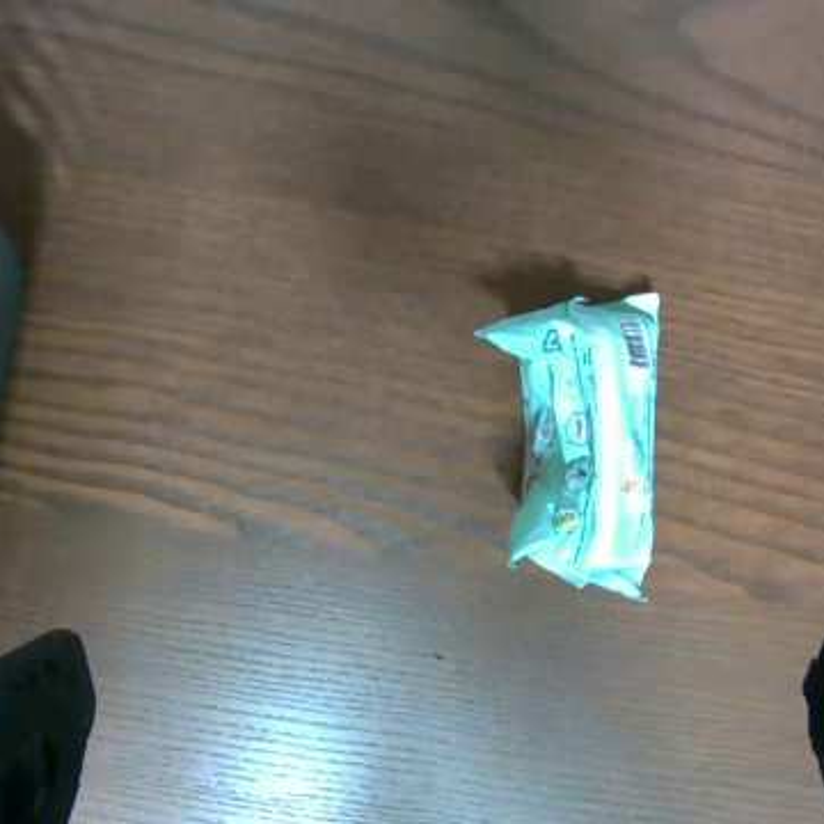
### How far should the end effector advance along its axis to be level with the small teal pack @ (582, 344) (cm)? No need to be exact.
19 centimetres.

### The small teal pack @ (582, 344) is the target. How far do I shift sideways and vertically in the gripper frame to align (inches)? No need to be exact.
2 inches to the right, 1 inch down.

